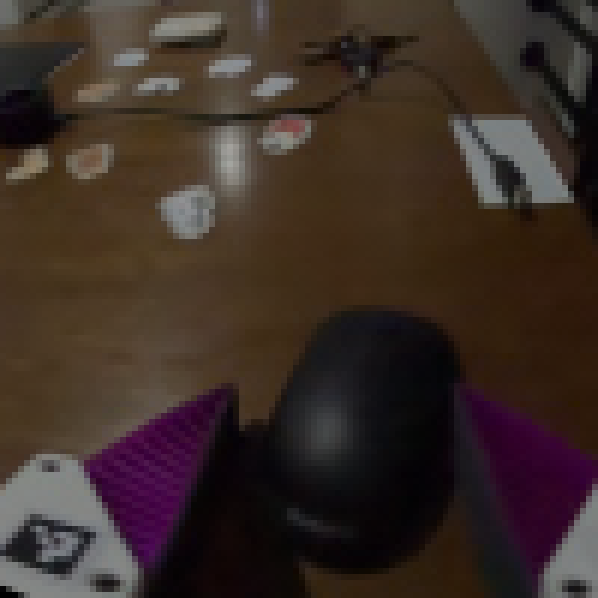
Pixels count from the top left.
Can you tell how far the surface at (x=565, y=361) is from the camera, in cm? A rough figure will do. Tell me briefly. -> The surface at (x=565, y=361) lies at roughly 22 centimetres from the camera.
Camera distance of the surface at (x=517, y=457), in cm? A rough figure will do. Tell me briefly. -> The surface at (x=517, y=457) has a depth from the camera of 12 centimetres.
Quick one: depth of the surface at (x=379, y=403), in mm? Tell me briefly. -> From where the picture was taken, the surface at (x=379, y=403) is about 177 millimetres away.
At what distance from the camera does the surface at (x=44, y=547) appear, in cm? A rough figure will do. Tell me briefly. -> From the viewpoint of this photo, the surface at (x=44, y=547) is 9 centimetres away.
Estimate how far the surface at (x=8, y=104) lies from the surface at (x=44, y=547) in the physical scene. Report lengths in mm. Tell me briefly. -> The real-world distance between the surface at (x=44, y=547) and the surface at (x=8, y=104) is approximately 383 millimetres.
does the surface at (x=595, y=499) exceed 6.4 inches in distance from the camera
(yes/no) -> No
